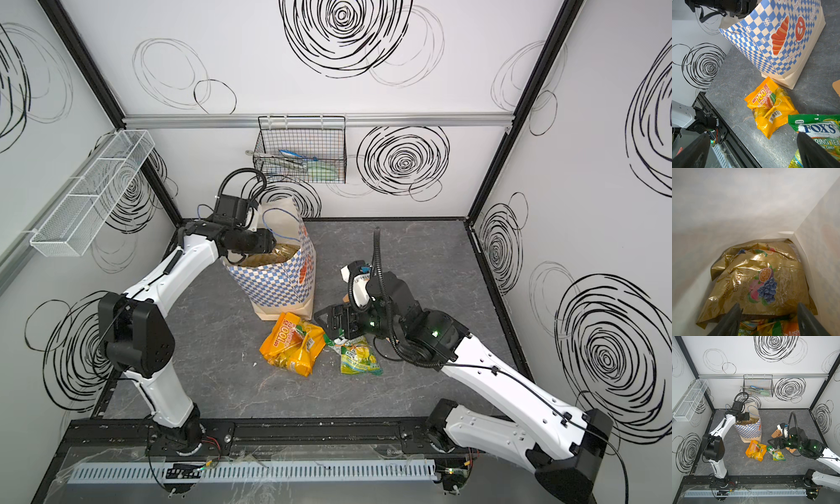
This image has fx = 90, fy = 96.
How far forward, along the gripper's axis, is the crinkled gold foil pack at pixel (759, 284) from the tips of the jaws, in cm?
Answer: 9.3
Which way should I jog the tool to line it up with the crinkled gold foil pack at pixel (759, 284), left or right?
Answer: left
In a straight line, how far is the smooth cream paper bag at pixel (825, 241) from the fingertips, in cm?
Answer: 12.7
